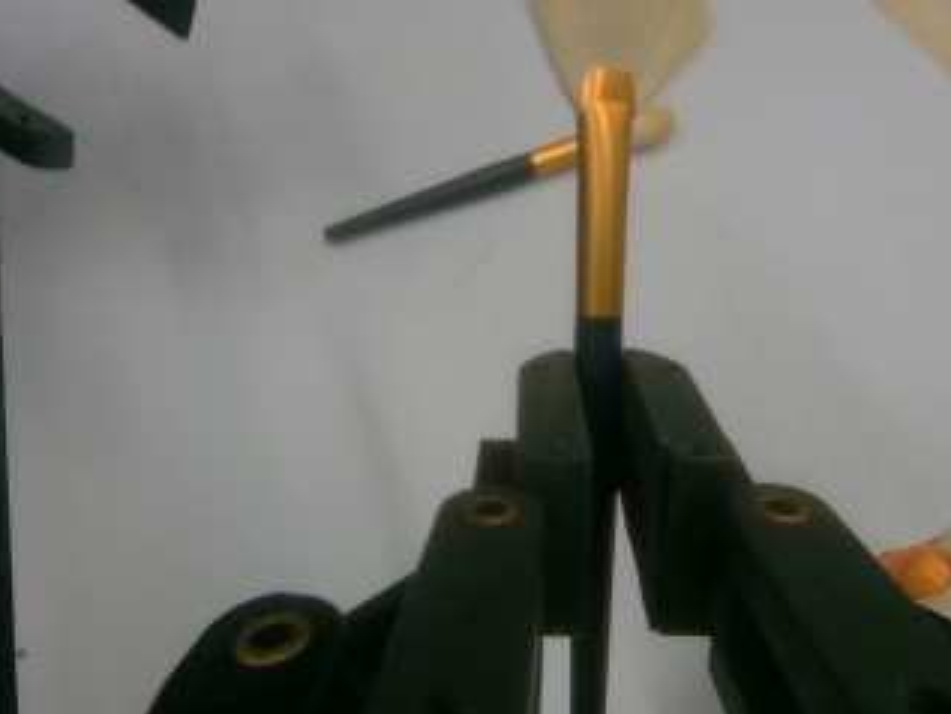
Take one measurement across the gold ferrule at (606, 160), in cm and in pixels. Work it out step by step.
Actual span ≈ 3.4 cm
Opposite edges: (603, 316), (608, 70)
Span in the image = √((608 - 603)² + (316 - 70)²) = 246 px
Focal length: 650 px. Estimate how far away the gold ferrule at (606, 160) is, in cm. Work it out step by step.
Depth = focal length × actual span / span in the image = 650 × 3.4 / 246 = 9.0 cm
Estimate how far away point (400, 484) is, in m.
0.248
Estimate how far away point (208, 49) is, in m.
0.360
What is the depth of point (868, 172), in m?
0.333
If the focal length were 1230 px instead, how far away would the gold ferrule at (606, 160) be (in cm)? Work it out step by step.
Depth = focal length × actual span / span in the image = 1230 × 3.4 / 246 = 17.0 cm
